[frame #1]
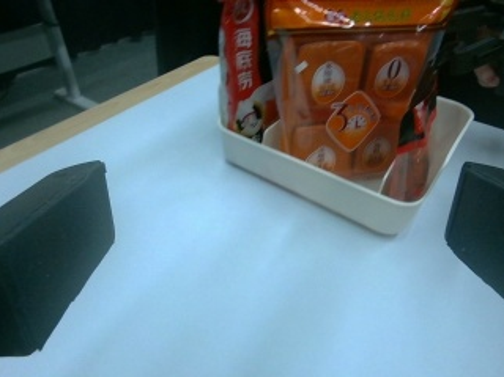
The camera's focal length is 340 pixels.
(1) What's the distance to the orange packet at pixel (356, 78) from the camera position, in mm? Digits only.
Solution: 312
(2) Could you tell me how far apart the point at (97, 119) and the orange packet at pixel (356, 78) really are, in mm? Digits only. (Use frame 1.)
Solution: 362
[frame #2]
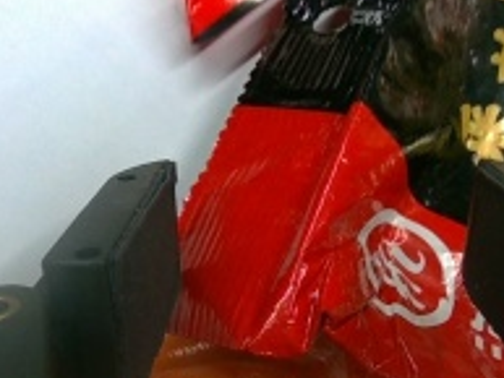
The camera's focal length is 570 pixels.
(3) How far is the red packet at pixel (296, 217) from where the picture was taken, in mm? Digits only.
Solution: 101
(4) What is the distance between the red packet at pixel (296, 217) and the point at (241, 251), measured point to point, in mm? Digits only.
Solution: 12
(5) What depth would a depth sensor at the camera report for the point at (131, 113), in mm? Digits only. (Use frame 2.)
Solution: 140
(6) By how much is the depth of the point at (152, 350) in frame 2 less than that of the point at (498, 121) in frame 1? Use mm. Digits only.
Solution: 428
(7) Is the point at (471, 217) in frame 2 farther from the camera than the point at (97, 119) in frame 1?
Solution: no
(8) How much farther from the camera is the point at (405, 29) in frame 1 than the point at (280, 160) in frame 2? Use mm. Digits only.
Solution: 191
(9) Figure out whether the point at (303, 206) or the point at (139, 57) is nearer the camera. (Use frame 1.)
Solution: point at (303, 206)
